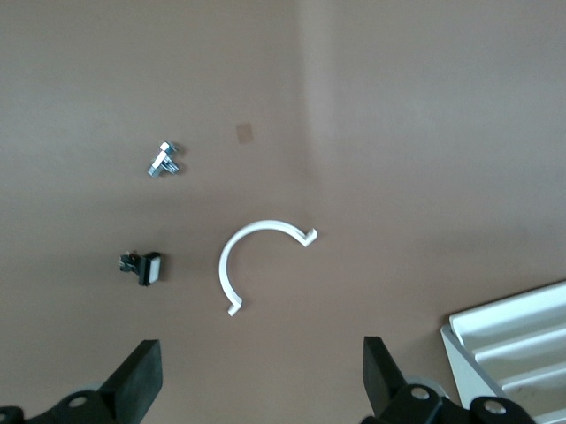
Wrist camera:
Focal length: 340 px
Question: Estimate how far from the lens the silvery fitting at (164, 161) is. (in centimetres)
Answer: 53.0 centimetres from the camera.

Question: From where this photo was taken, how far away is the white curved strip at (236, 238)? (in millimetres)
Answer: I'd say 558 millimetres.

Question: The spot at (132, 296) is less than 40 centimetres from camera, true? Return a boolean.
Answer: false

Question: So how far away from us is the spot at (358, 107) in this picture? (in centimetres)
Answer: 52.5 centimetres, roughly.

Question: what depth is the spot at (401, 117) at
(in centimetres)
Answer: It's roughly 52.7 centimetres from the lens.

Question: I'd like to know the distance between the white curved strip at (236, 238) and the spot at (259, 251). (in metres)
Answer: Straight line: 0.045 metres.

